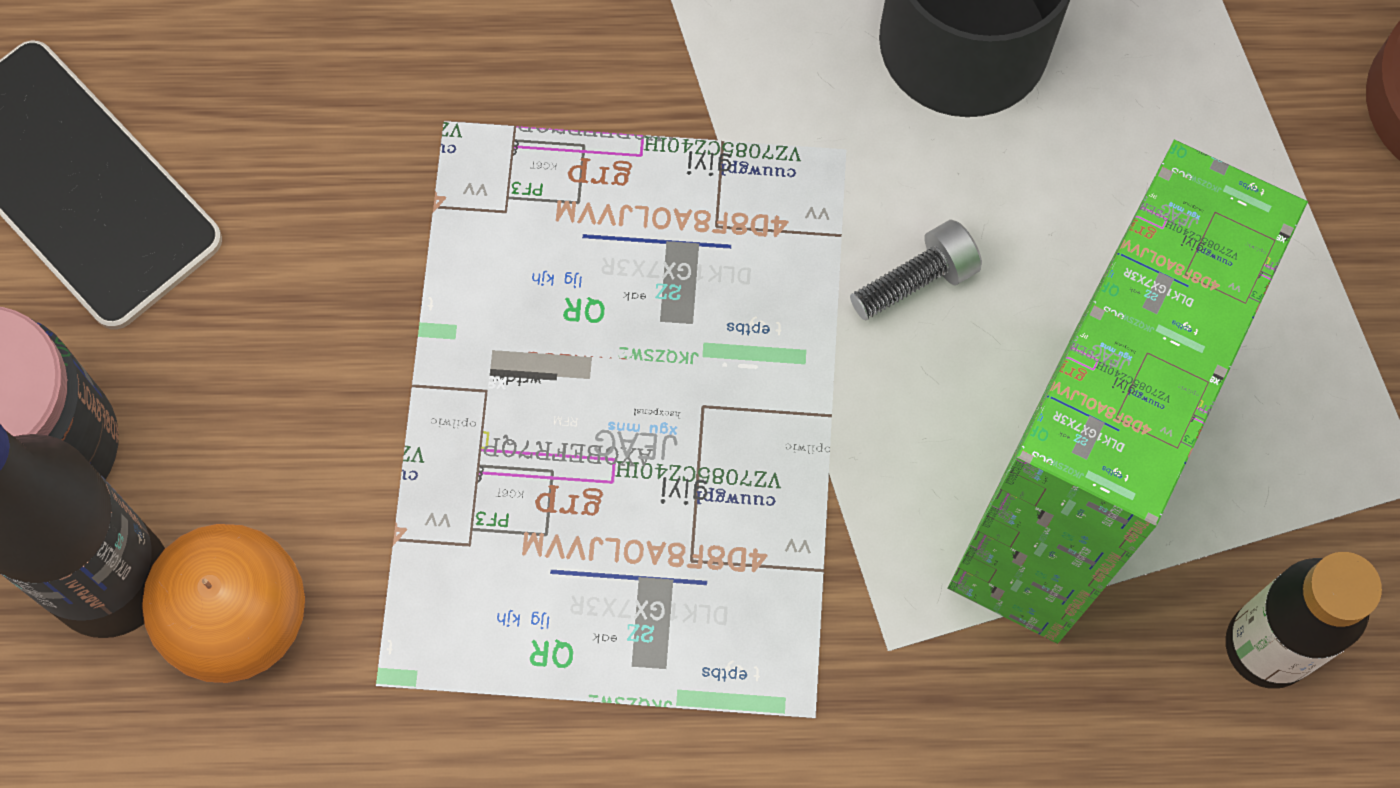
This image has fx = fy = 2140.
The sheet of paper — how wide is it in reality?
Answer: roughly 209 mm
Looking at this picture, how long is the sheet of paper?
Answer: 295 mm.
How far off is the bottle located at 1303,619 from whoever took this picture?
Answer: 934 mm, roughly.
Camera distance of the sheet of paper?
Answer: About 1063 mm.
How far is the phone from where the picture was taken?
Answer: That's 1091 mm.
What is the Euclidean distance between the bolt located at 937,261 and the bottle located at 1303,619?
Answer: Roughly 258 mm in a straight line.
